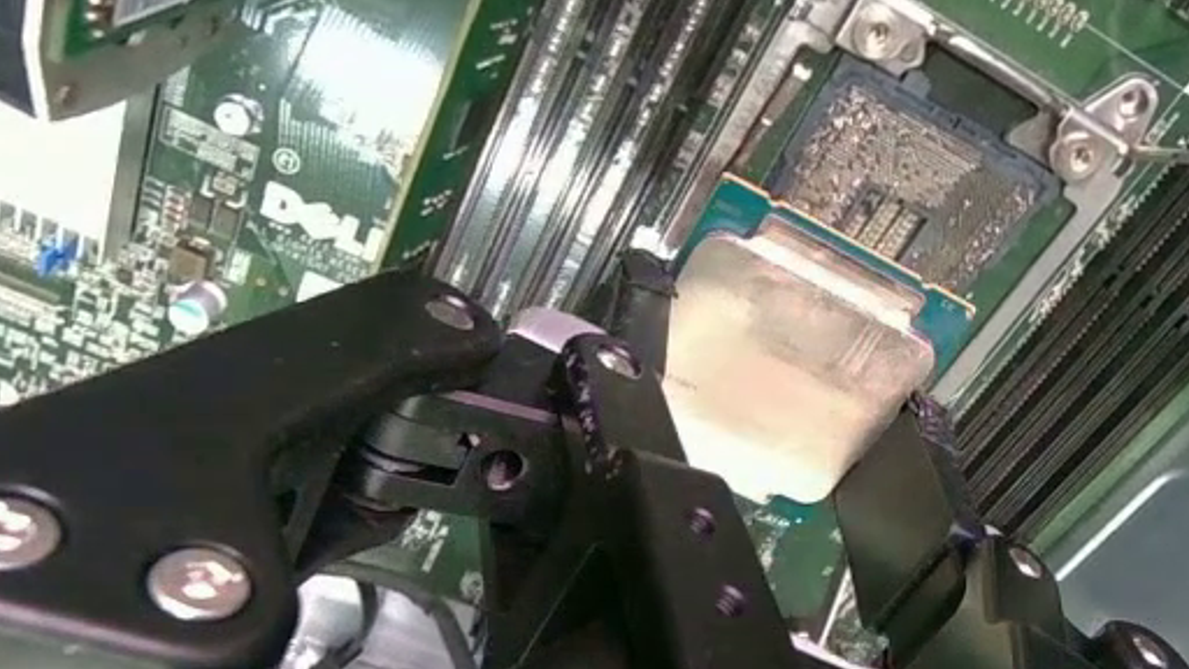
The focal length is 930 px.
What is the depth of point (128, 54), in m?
0.121
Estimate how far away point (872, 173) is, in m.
0.178
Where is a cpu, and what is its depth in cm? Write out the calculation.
Pixel: (790, 370)
Opposite edges: (671, 298), (889, 417)
Apparent size = √((889 − 671)² + (417 − 298)²) = 248 px
True size ≈ 3.9 cm
Distance = focal length × true size / apparent size = 930 × 3.9 / 248 = 14.6 cm
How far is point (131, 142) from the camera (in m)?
0.174
